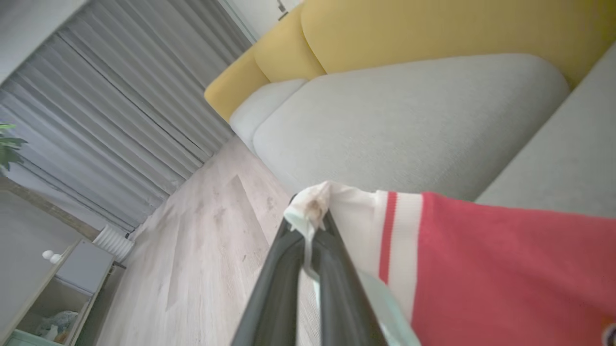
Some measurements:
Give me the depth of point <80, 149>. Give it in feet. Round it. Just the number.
9
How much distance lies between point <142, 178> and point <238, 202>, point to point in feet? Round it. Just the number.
7
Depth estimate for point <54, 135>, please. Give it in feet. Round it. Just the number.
8
